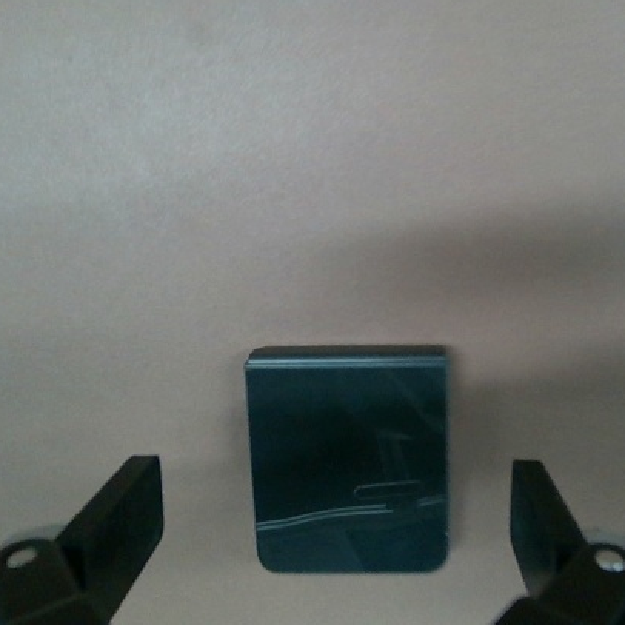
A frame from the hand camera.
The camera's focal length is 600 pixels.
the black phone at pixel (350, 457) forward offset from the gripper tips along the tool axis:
4 cm
